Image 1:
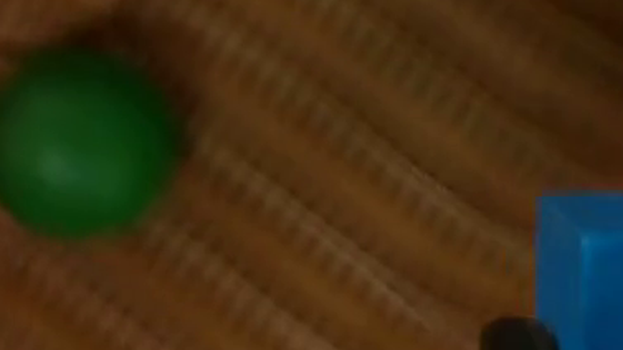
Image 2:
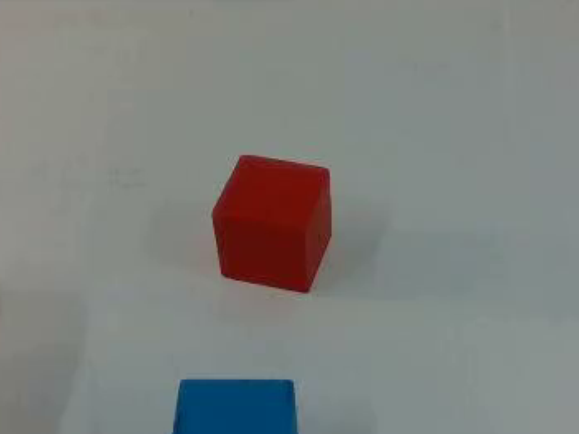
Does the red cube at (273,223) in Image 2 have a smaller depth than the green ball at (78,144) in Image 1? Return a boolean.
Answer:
false
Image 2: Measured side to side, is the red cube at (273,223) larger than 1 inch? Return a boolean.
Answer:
true
